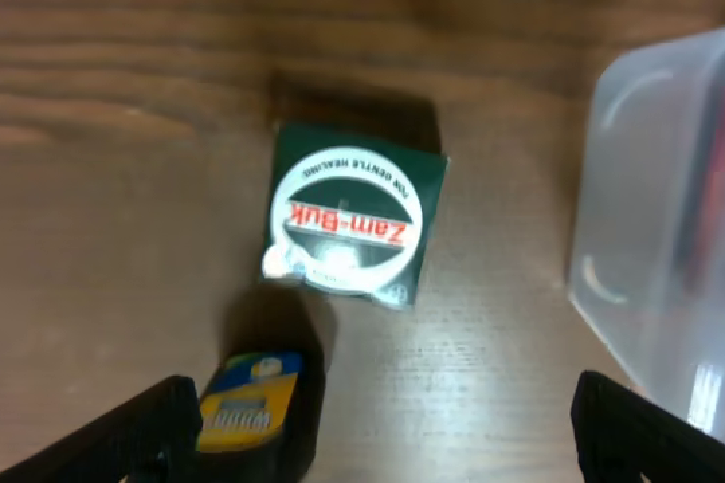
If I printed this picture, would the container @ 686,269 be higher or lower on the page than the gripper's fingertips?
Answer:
Higher.
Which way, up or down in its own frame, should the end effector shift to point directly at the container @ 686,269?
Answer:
down
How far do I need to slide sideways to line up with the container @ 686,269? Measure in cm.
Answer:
14.2 to the right
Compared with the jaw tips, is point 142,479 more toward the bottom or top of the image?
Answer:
Bottom.
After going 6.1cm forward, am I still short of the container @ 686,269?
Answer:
Yes.
